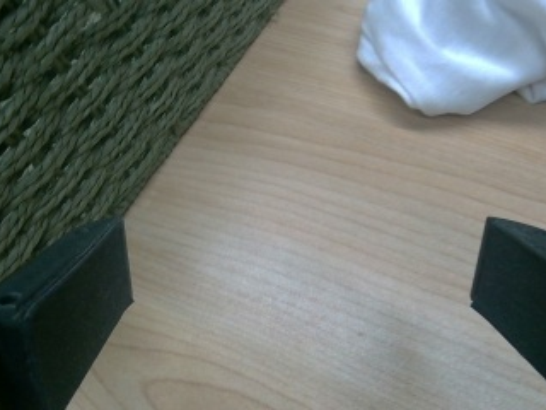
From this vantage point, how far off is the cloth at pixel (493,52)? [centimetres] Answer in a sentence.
The cloth at pixel (493,52) has a depth from the camera of 15.8 centimetres.
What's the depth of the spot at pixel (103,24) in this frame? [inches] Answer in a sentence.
The range from the camera to the spot at pixel (103,24) is 4.8 inches.
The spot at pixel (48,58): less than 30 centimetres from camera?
yep
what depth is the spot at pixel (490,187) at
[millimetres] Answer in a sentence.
From where the picture was taken, the spot at pixel (490,187) is about 159 millimetres away.
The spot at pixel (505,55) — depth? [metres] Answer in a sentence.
Looking through the camera, the spot at pixel (505,55) is about 0.157 metres away.
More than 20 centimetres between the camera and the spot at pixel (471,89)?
nope
